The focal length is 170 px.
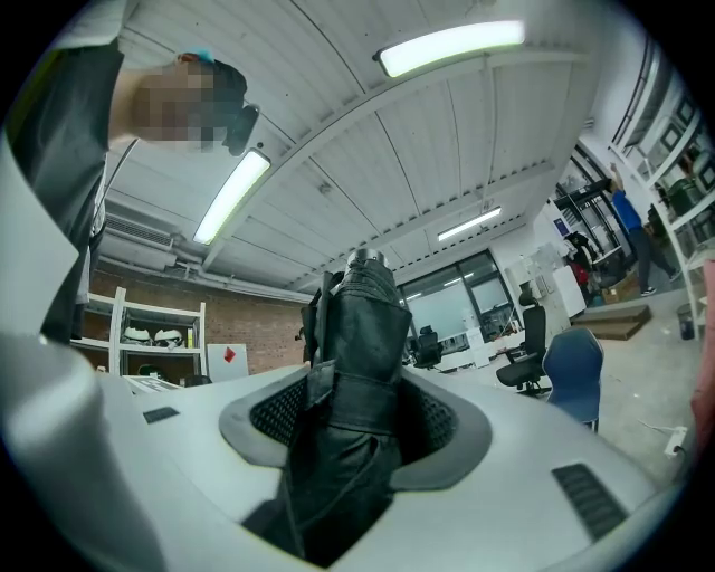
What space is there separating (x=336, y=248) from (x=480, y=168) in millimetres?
2680

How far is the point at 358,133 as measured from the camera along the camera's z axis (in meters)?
1.298

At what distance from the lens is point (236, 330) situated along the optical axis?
2578 mm

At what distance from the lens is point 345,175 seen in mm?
1736

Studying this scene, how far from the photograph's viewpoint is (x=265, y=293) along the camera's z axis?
3.056 metres

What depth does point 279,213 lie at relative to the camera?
2.001m

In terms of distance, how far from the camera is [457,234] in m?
3.527

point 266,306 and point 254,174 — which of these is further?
point 266,306

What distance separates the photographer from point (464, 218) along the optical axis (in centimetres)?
293.7

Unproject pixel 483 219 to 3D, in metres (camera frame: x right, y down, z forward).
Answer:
(2.141, -1.102, 2.366)

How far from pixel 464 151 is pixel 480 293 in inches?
138.75

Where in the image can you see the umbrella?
[354,391]

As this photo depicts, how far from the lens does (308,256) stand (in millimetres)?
3088

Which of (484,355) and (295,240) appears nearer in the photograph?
(295,240)

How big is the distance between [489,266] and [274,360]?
560.9 centimetres

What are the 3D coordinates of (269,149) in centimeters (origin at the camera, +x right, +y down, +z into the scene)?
(-80.6, -126.2, 122.3)

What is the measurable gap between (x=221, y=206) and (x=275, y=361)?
2878mm

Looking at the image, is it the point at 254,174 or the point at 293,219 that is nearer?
the point at 254,174
